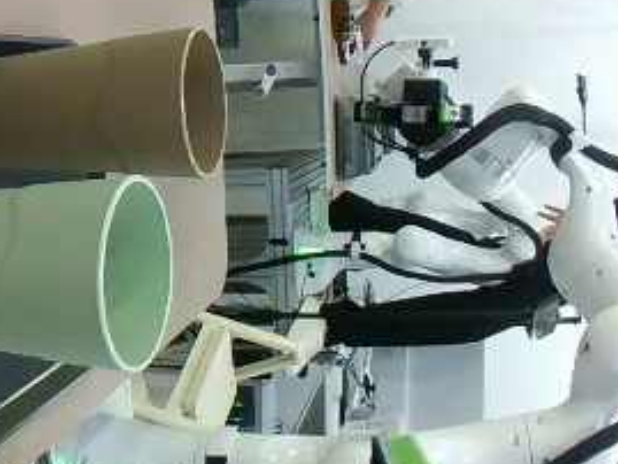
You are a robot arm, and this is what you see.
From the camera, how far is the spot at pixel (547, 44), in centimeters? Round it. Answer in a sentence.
The distance between the lens and the spot at pixel (547, 44) is 324 cm.
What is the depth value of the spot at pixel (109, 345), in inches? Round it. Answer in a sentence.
The camera is separated from the spot at pixel (109, 345) by 12 in.
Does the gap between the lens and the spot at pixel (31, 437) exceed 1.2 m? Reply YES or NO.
NO
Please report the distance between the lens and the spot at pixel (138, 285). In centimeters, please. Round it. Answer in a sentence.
Along the camera's viewing axis, the spot at pixel (138, 285) is 38 cm out.
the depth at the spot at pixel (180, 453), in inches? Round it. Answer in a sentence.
The spot at pixel (180, 453) has a depth from the camera of 35 in.
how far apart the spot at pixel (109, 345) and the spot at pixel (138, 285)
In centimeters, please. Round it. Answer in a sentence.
The real-world distance between the spot at pixel (109, 345) and the spot at pixel (138, 285) is approximately 7 cm.
